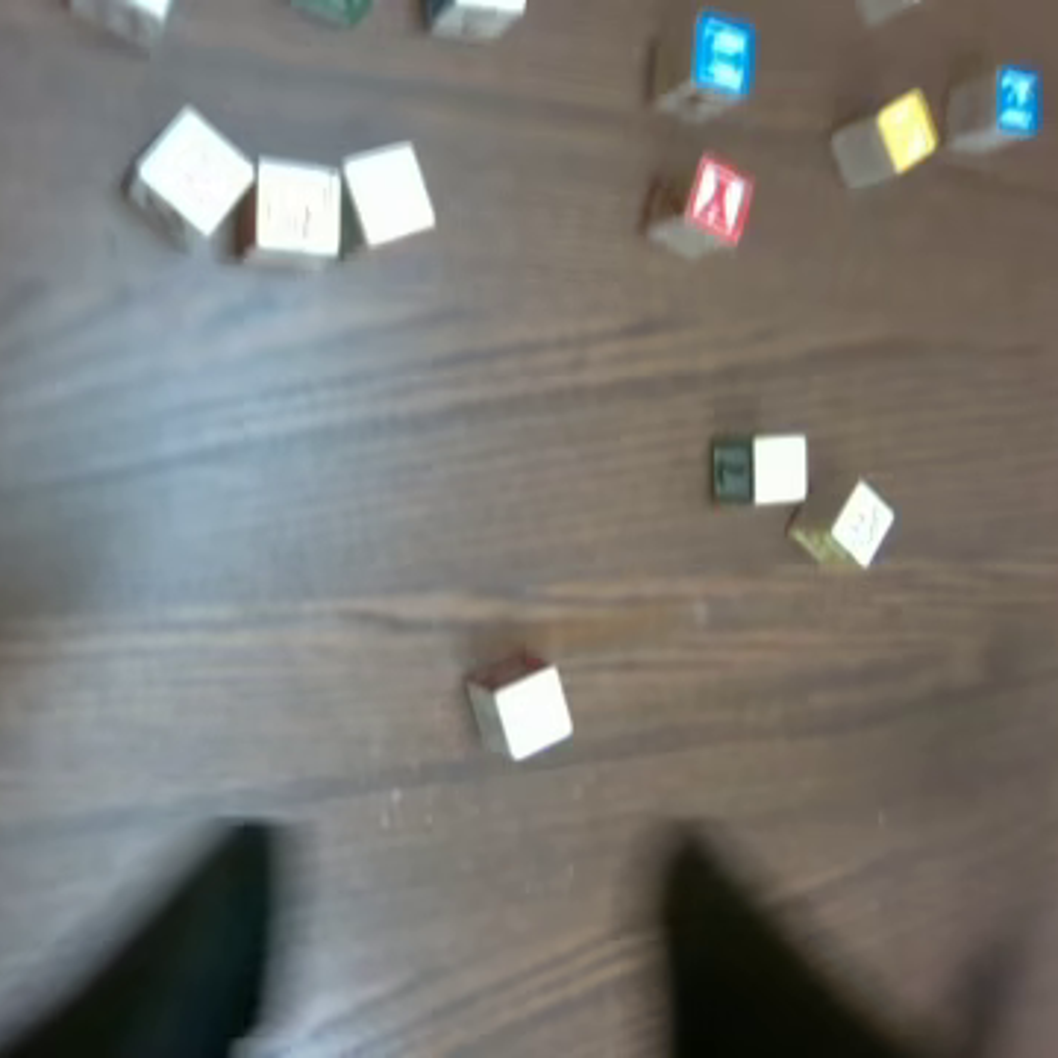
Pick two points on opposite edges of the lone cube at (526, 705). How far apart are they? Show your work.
Physical span ≈ 4.1 cm
Edges: (474, 723), (566, 692)
Span in pixels = √((566 − 474)² + (723 − 692)²) = 97 px
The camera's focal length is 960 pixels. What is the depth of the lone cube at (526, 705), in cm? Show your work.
Distance = focal length × physical span / span in pixels = 960 × 4.1 / 97 = 40.6 cm
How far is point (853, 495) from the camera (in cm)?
46.0
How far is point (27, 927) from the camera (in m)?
0.35
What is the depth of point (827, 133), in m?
0.48
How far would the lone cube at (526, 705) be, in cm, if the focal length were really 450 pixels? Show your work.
Distance = focal length × physical span / span in pixels = 450 × 4.1 / 97 = 19.0 cm
